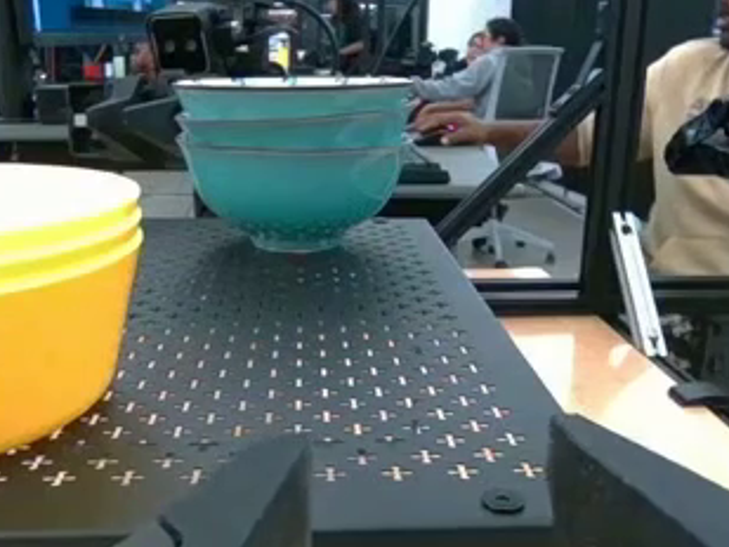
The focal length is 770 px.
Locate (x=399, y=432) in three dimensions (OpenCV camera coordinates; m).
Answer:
(0.009, 0.043, 0.205)

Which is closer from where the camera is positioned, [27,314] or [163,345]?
[27,314]

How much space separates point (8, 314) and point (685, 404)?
542 mm

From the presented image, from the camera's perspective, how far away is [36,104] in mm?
1124

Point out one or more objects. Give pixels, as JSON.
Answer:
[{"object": "person", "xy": [718, 227]}]

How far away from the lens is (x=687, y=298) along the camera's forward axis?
0.812 m

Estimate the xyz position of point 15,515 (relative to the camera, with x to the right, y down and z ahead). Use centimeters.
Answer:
(-7.8, 5.4, 16.5)

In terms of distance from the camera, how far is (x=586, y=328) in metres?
0.760

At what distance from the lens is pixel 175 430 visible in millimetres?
205

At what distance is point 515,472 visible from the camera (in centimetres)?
18.5

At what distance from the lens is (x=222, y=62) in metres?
0.585

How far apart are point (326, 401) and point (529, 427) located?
2.30 inches

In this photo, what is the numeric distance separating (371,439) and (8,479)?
0.296ft

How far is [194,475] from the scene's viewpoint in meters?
0.183

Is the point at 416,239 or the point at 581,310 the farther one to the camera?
the point at 581,310

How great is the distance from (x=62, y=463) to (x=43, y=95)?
3.435 feet

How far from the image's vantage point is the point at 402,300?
1.043 feet

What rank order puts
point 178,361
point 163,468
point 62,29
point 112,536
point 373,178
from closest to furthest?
point 112,536, point 163,468, point 178,361, point 373,178, point 62,29
